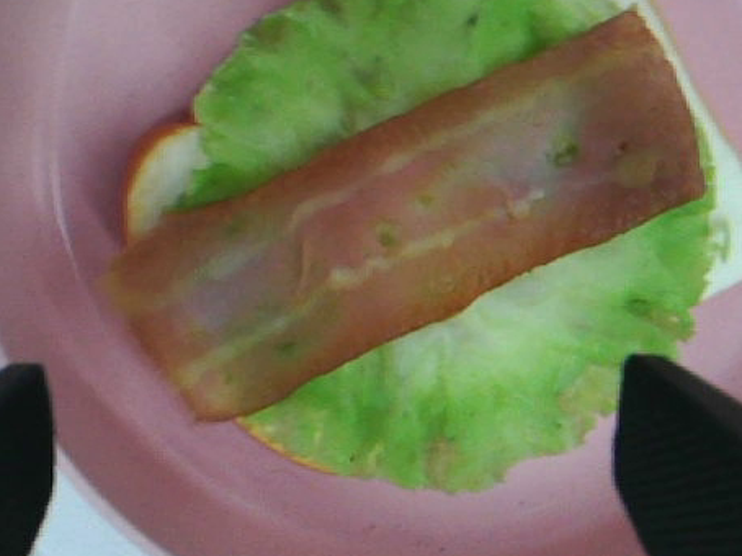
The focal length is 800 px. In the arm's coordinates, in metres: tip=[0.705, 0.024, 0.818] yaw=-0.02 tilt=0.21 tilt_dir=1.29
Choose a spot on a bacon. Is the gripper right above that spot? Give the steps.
Bacon: at (250, 293)
Going straight down, the gripper lands at: (317, 324)
Offset right in the picture: about -0.013 m
Offset up in the picture: about 0.006 m
Picture right, in the arm's axes = (cos(yaw), sin(yaw)) = (cos(-0.02), sin(-0.02)) = (1.000, -0.020)
Picture up, in the arm's axes = (-sin(yaw), cos(yaw)) = (0.020, 1.000)
Move = offset right * picture right + offset up * picture up = -0.013 * (1.000, -0.020) + 0.006 * (0.020, 1.000) = (-0.013, 0.006) m
New position = tip + move = (0.705, 0.024) + (-0.013, 0.006) = (0.692, 0.030) m
Length of the move = sqrt((-0.013)^2 + 0.006^2) = 0.014 m
Lined up (within 0.02 m)? 0.014 < 0.02, so yes
